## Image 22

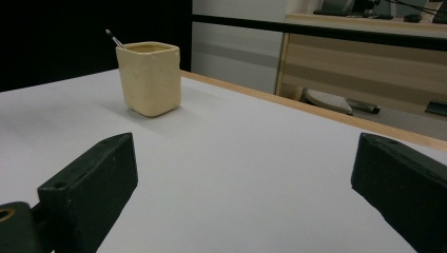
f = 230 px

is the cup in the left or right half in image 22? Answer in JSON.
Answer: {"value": "left"}
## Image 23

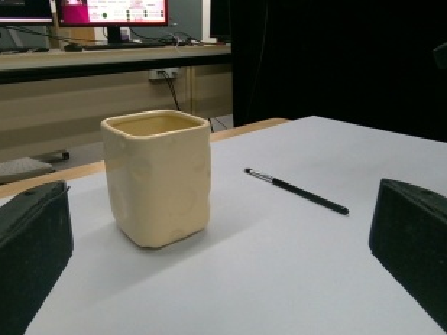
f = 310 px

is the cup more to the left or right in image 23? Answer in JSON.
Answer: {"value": "left"}
